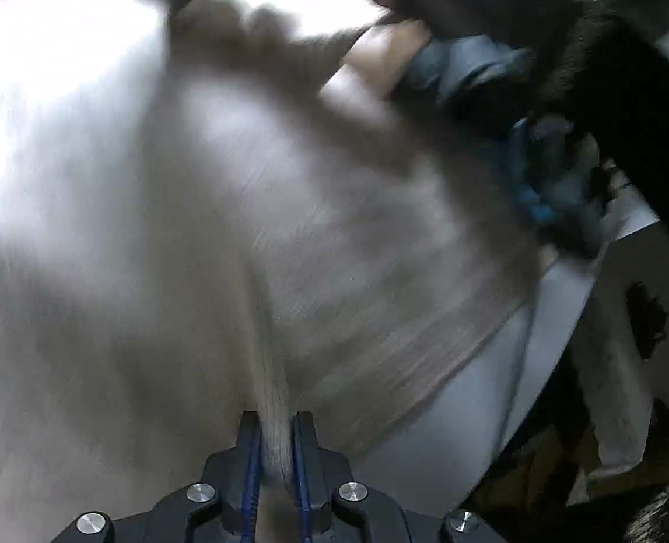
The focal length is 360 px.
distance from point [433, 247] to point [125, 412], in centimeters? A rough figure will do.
19 centimeters.
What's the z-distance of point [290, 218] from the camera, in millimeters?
183 millimeters.
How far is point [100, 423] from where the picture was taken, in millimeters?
110 millimeters.
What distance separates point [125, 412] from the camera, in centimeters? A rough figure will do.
12 centimeters.
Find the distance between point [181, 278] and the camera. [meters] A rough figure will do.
0.15 meters.
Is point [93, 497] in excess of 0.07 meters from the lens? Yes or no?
Yes.
